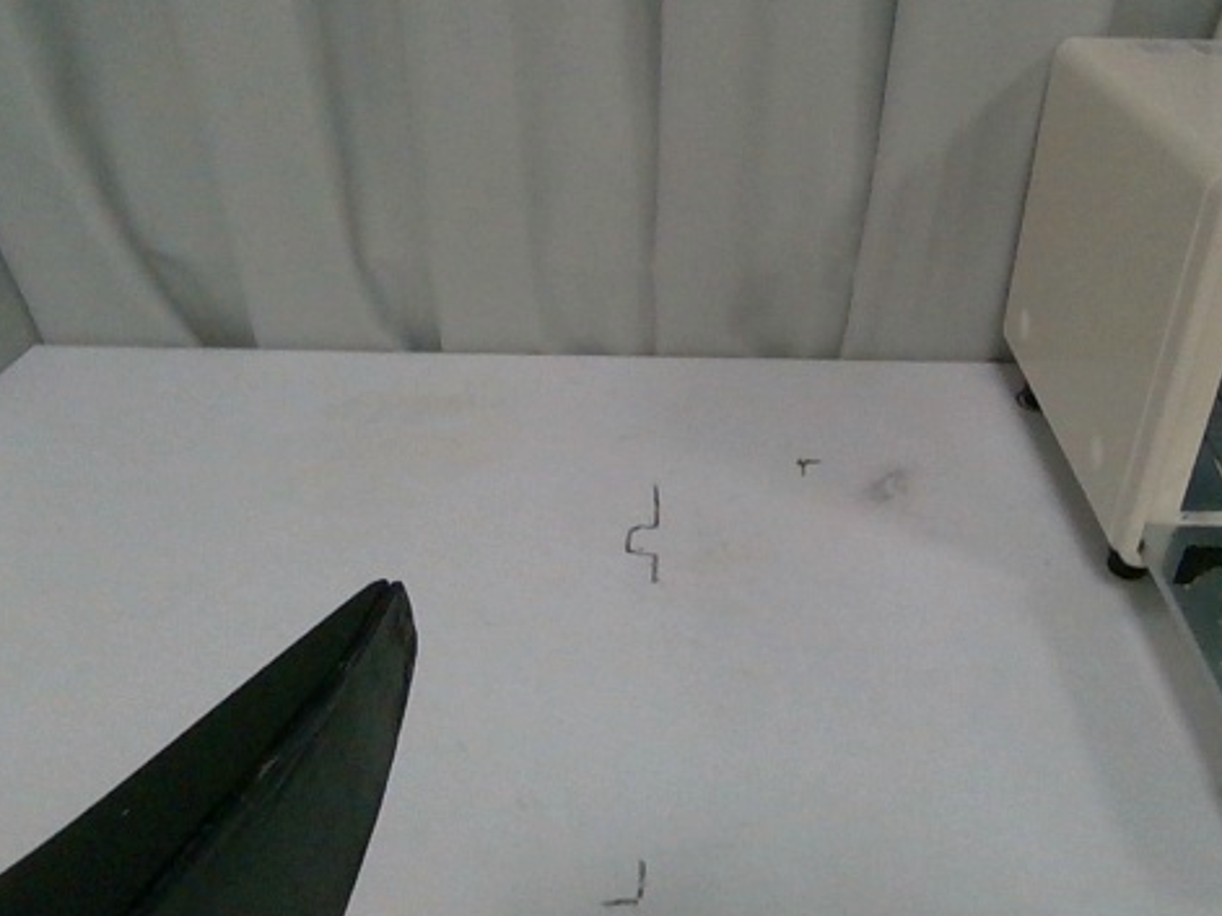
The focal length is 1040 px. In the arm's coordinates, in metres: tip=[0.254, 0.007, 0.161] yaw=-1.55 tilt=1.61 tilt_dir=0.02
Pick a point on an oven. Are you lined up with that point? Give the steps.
Oven: at (1135, 253)
Spot straight below the gripper: below the picture
Gap right in the picture: about 0.168 m
Gap up in the picture: about 0.318 m
Picture right, in the arm's axes = (cos(yaw), sin(yaw)) = (cos(-1.55), sin(-1.55)) = (0.021, -1.000)
Picture up, in the arm's axes = (-sin(yaw), cos(yaw)) = (1.000, 0.021)
Move = gap right * picture right + gap up * picture up = 0.168 * (0.021, -1.000) + 0.318 * (1.000, 0.021) = (0.322, -0.161) m
New position = tip + move = (0.254, 0.007) + (0.322, -0.161) = (0.576, -0.154) m
Distance to move = sqrt(0.322^2 + (-0.161)^2) = 0.360 m
Lined up (within 0.02 m)? 0.360 >= 0.02, so no
